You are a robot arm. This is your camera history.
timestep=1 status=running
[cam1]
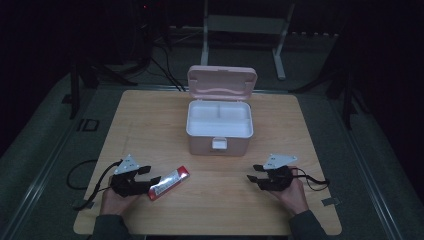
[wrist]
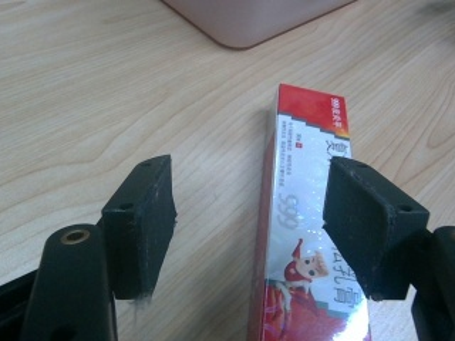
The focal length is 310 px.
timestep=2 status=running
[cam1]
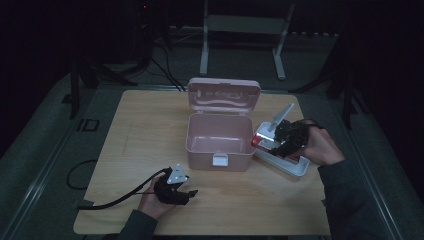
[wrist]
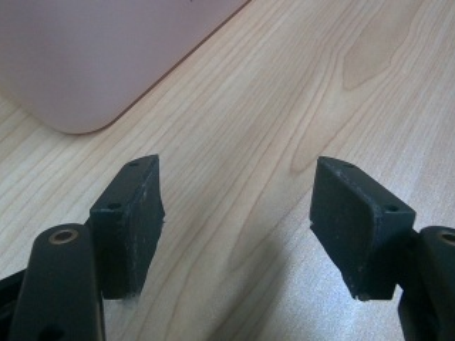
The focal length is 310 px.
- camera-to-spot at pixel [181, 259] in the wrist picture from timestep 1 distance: 13.8 cm
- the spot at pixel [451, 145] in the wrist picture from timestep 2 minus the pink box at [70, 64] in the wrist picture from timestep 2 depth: 4.7 cm
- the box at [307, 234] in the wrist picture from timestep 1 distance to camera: 13.0 cm
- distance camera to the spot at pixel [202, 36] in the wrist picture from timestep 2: 16.8 cm
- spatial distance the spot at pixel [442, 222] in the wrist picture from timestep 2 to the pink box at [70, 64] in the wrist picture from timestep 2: 15.7 cm
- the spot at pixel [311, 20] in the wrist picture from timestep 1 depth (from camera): 27.6 cm
